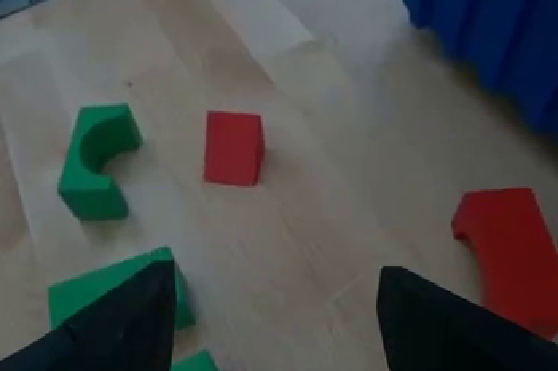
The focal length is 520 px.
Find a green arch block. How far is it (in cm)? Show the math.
Pixel: (104, 134)
Opposite edges: (88, 220), (111, 106)
Span in pixels = sqrt((111 - 88)^2 + (220 - 106)^2) = 116 px
Actual span ≈ 6.7 cm
Depth = focal length * actual span / span in pixels = 520 * 6.7 / 116 = 30.0 cm
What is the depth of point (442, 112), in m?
0.30
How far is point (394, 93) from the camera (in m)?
0.32
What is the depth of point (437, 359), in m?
0.08
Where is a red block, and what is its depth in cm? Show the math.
Pixel: (498, 218)
Opposite edges: (481, 276), (553, 247)
Span in pixels = sqrt((553 - 481)^2 + (276 - 247)^2) = 78 px
Actual span ≈ 3.3 cm
Depth = focal length * actual span / span in pixels = 520 * 3.3 / 78 = 22.0 cm
